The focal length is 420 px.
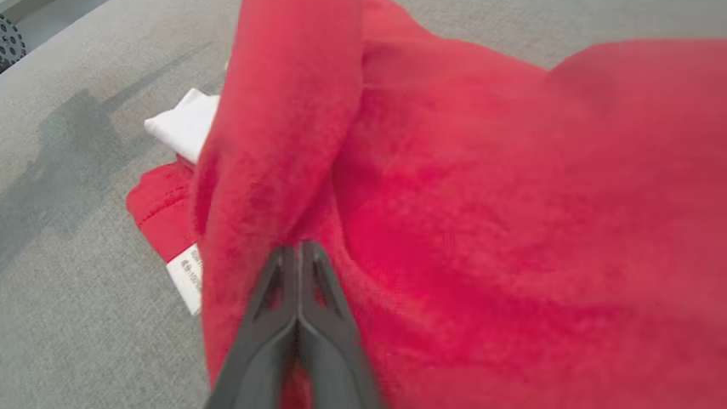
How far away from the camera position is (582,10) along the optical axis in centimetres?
21.6

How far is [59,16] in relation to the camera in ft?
4.975

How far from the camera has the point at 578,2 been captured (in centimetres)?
22.2

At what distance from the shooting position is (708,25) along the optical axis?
188 millimetres
